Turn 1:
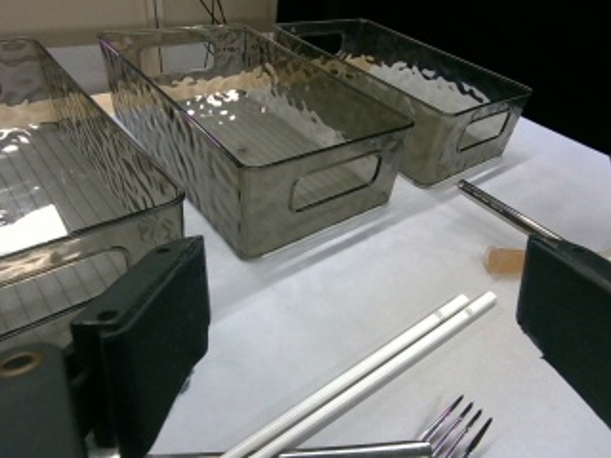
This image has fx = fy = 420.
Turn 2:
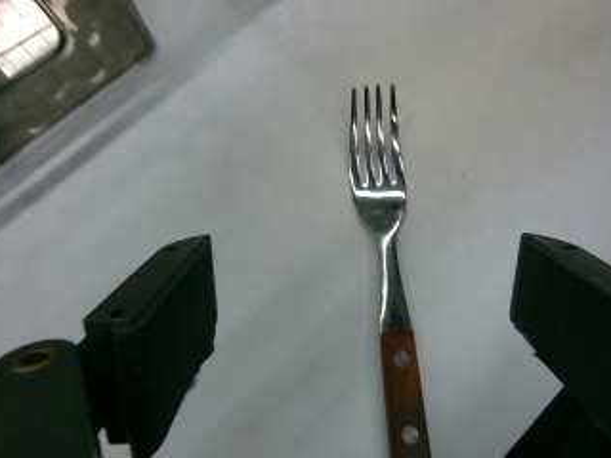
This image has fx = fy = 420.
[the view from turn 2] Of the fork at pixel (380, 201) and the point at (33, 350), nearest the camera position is the point at (33, 350).
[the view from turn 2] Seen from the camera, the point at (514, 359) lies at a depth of 0.161 m.
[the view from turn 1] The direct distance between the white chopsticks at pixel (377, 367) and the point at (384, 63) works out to 0.445 m.
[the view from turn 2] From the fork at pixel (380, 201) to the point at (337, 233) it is 0.025 m.
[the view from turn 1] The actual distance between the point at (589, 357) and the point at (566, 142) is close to 0.545 m.
